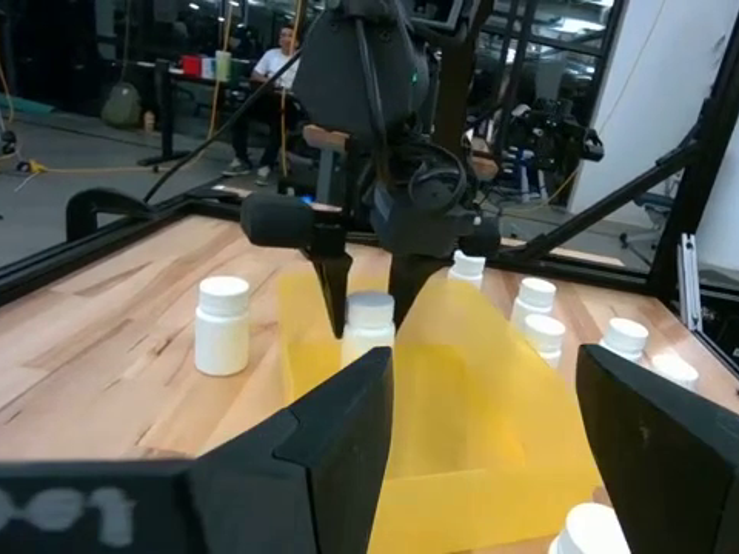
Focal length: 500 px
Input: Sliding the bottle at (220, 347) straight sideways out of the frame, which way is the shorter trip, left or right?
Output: Left.
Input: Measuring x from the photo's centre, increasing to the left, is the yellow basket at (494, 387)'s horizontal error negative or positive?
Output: Negative.
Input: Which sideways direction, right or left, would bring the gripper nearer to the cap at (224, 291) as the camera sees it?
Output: Left.
